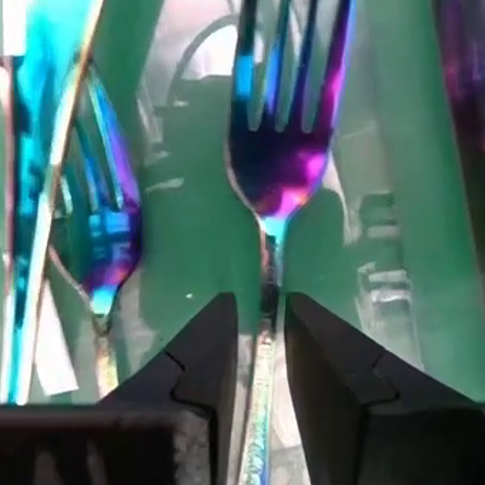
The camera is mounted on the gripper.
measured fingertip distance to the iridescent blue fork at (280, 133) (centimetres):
4.2
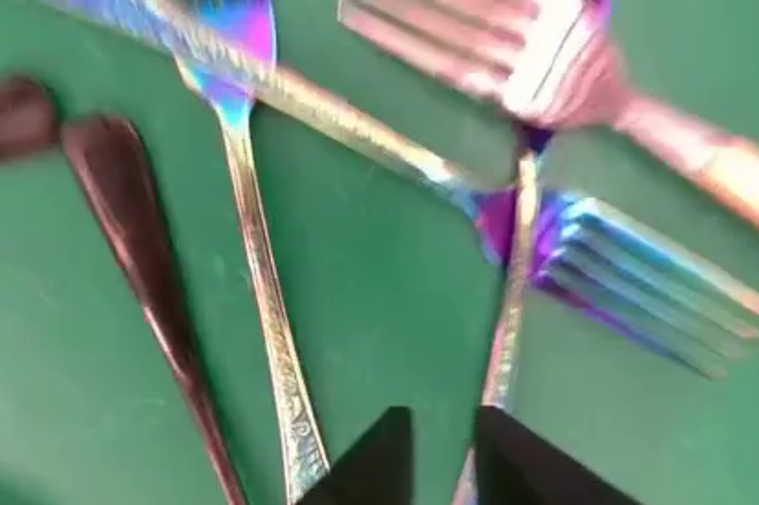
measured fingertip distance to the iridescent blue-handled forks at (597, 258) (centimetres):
7.9
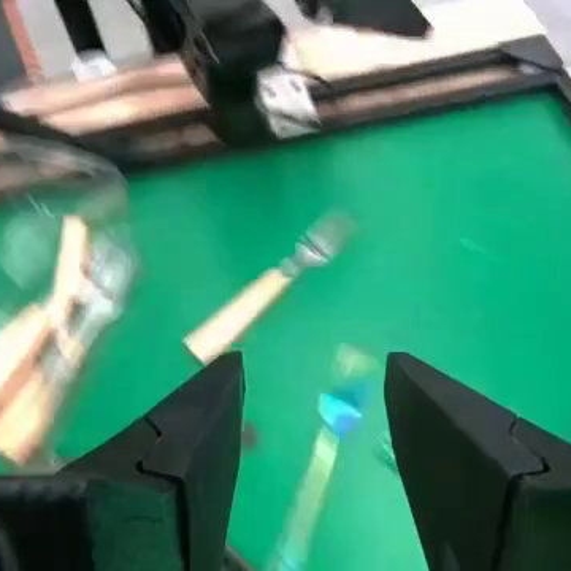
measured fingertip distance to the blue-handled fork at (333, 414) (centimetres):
34.4
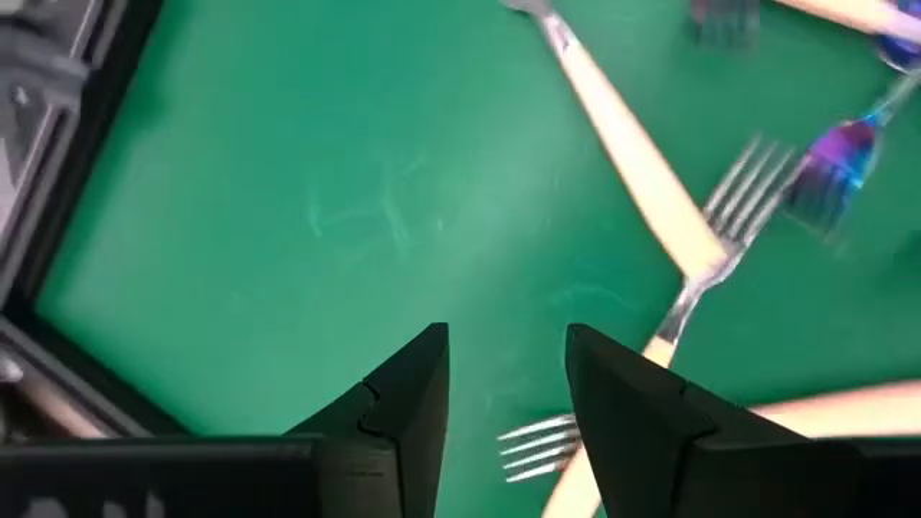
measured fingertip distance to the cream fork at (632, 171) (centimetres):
13.0
